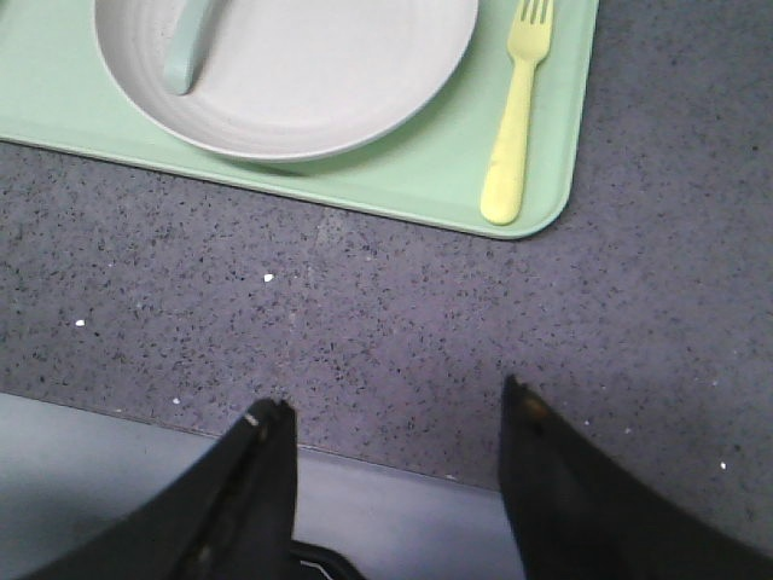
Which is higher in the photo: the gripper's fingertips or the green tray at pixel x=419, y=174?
The green tray at pixel x=419, y=174.
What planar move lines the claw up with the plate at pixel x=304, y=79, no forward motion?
Left 2.1 inches, up 2.2 inches.
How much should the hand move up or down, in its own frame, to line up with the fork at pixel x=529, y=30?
Up 3.3 inches.
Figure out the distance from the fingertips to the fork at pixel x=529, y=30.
Around 12.8 inches.
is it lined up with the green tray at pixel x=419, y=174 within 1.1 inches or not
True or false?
True.
